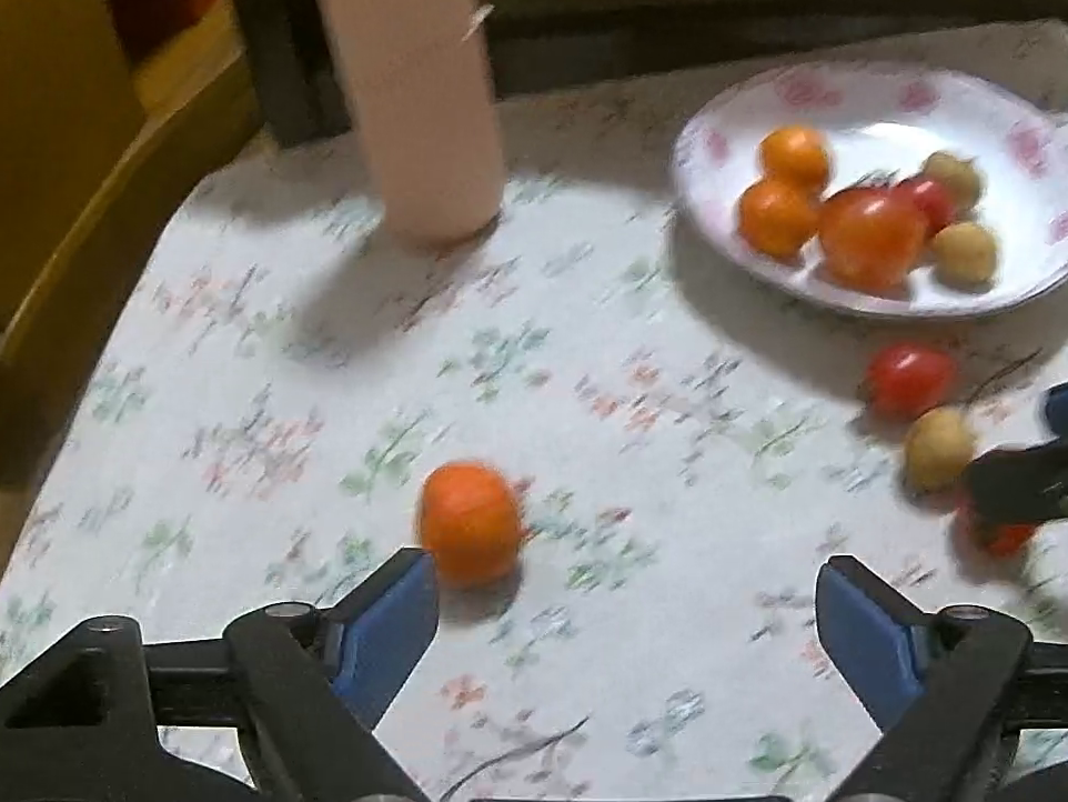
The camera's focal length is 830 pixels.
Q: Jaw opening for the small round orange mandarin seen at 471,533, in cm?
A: 3.0 cm.
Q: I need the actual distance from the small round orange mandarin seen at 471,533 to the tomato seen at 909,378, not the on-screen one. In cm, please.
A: 14.9 cm.
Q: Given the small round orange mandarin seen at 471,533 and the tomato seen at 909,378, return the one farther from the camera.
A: The tomato.
